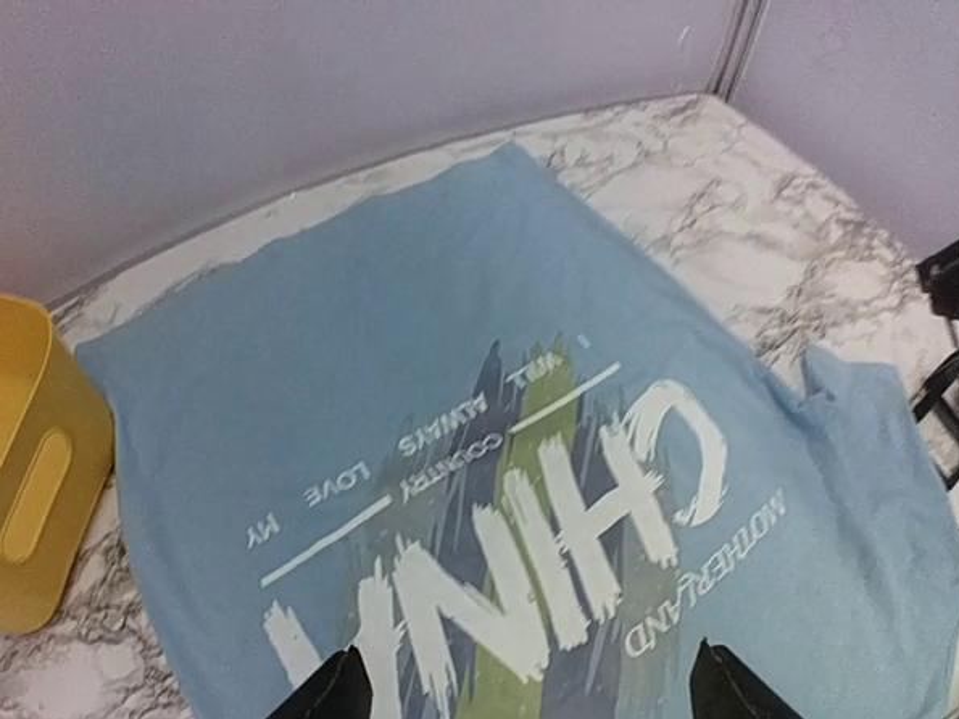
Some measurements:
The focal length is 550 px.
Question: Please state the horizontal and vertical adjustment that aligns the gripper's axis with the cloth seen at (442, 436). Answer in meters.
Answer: left 0.056 m / down 0.083 m

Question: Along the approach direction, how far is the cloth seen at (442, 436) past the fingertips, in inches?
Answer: 9.8 in

